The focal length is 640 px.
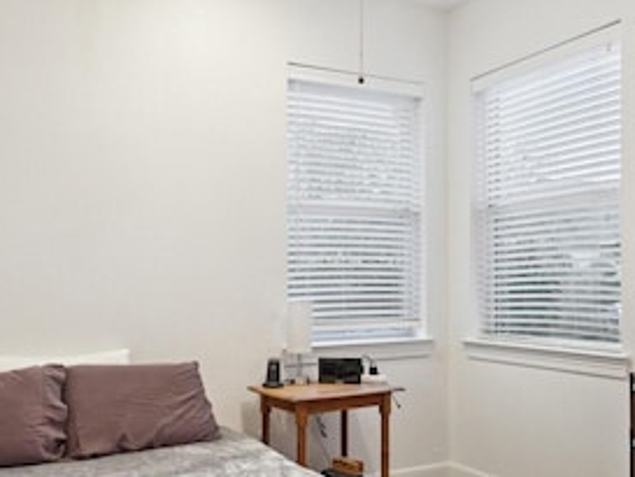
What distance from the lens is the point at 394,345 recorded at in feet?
12.0

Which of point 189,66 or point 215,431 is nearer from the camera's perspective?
point 215,431

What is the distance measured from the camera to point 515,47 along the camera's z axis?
3.58 metres

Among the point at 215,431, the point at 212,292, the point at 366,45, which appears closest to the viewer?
the point at 215,431

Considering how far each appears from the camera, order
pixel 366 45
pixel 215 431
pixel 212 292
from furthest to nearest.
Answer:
pixel 366 45
pixel 212 292
pixel 215 431

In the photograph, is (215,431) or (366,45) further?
(366,45)

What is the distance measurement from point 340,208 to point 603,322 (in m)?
1.40

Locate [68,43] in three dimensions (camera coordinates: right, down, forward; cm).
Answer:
(-111, -85, 284)

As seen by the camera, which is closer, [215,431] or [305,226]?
[215,431]

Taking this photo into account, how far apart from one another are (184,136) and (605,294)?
2082mm

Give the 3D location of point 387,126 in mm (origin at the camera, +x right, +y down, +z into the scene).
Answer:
(367, -616, 3820)

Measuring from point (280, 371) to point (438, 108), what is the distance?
1.84m

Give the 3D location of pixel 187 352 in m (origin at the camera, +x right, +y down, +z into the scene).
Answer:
(-0.63, 0.55, 2.98)

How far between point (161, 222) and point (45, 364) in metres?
0.86

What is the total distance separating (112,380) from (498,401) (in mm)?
2121

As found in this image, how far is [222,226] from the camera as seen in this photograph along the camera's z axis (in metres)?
3.15

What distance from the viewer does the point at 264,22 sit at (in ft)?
11.1

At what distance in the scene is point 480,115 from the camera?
3.80 meters

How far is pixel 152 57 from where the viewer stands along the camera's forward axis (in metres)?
3.03

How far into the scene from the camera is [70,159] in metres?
2.79

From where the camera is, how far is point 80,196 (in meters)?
2.80

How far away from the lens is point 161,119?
3032 mm

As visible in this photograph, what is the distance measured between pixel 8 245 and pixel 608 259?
8.75 feet
